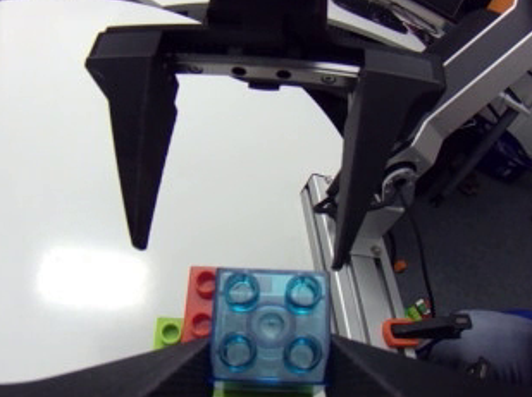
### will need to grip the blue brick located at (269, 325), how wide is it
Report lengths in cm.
3.0

